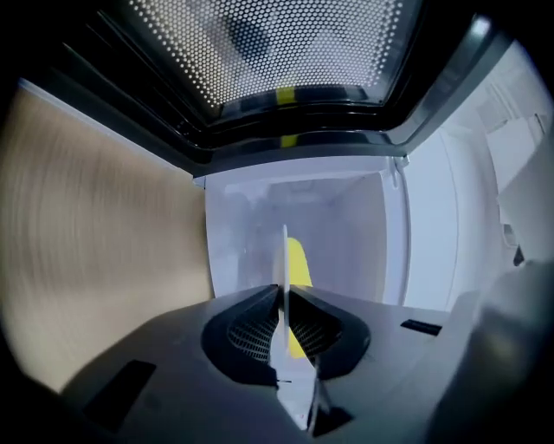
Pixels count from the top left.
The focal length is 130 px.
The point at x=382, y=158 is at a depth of 100 mm.
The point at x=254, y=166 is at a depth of 121 mm.
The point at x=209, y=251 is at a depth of 142 mm.
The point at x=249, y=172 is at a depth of 122 mm.
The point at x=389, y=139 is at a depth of 76 mm.
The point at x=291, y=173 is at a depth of 123 mm.
